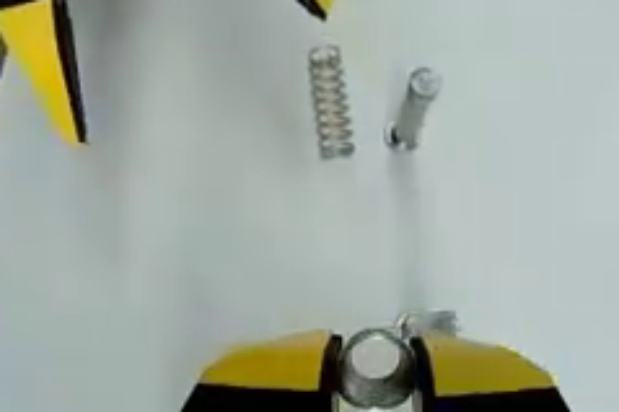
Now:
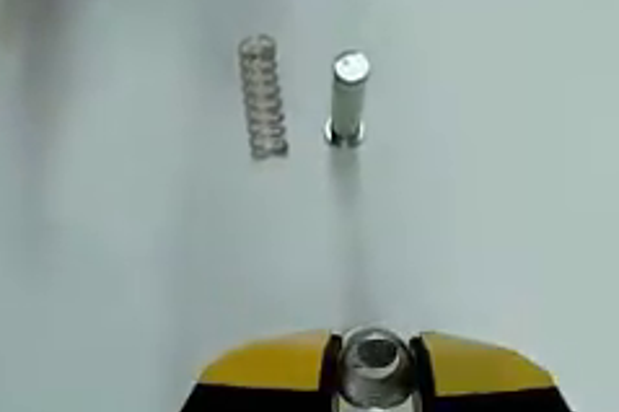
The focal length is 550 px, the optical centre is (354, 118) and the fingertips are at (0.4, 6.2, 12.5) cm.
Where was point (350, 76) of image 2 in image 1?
[425, 91]
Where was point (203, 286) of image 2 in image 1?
[268, 277]
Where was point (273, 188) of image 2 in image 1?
[335, 187]
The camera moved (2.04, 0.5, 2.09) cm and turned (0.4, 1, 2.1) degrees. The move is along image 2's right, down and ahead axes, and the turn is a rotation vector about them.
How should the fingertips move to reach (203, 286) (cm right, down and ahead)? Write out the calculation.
Same point in image 1: (268, 277)
Lens distortion: too large to triangulate
Estimated depth ≈ 19.7 cm
Right of the camera ≈ -5.8 cm
Down from the camera ≈ 6.4 cm
Offset = (right, down, depth) - fingertips = (-5.8, 6.4, 19.7) - (0.4, 6.2, 12.5) = (-6.2, 0.2, 7.2) cm
If I closed now, would that point be between the fingertips? no
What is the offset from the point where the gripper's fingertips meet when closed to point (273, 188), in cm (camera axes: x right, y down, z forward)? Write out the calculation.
Same point in image 1: (335, 187)
Lens distortion: small
Corrected for the turn = (335, 187) rotated by (-0.4, -1, -2.1) degrees = (328, 192)
Parallax in x = 328 - 273 = 55 px
Pixels from centre = 328 - 354 = -26 px
Depth = (focal length · move right - pixels from centre · move ahead) / parallax = (550 · 2.04 - (-26) · 2.09) / 55 = (1122 - (-54.34)) / 55 = 1176.34 / 55 = 21.4 cm
Right of the camera = (x - centre x) · depth / focal length = (273 - 354) · 21.4 / 550 = -3.2 cm
Down from the camera = (y - centre y) · depth / focal length = (188 - 118) · 21.4 / 550 = 2.7 cm
Offset = (right, down, depth) - fingertips = (-3.2, 2.7, 21.4) - (0.4, 6.2, 12.5) = (-3.6, -3.5, 8.9) cm
If I closed now, would that point be between the fingertips? no
